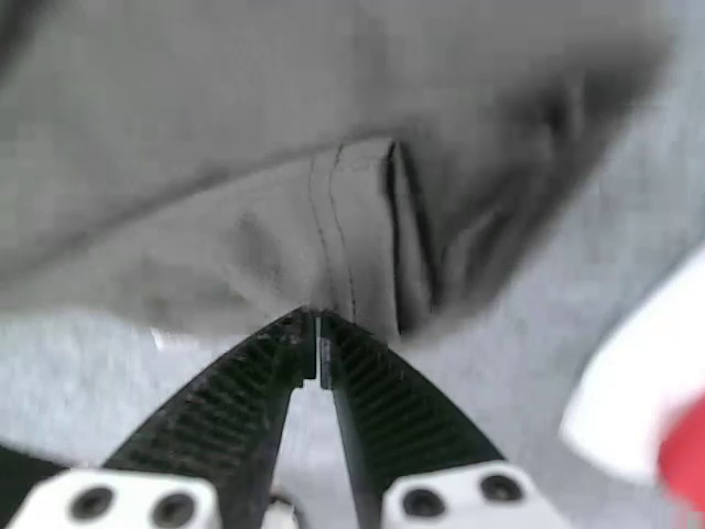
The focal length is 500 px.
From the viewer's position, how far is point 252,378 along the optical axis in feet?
0.346

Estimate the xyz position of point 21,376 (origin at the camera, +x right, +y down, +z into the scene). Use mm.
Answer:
(-146, 53, 225)

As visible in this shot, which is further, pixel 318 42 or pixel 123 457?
pixel 318 42

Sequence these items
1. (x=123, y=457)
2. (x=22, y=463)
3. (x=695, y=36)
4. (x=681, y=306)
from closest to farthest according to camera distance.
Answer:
(x=123, y=457) < (x=695, y=36) < (x=681, y=306) < (x=22, y=463)

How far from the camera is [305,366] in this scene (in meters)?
0.126

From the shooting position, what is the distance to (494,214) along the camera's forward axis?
0.449 ft

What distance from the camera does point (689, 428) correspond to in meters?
0.143

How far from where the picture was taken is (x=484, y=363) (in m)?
0.184

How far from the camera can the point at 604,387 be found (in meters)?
0.162

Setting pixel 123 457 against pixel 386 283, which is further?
pixel 386 283

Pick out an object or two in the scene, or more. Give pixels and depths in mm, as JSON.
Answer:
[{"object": "dark shirt", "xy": [277, 220], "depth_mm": 147}]

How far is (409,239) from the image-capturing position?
145 millimetres

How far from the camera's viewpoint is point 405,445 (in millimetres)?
88

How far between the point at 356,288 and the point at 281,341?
0.043 m

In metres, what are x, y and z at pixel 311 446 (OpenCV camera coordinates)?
(-0.016, 0.088, 0.234)

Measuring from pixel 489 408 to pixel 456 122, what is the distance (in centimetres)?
12.3

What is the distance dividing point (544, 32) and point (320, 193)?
0.219ft

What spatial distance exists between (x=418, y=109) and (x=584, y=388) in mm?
111
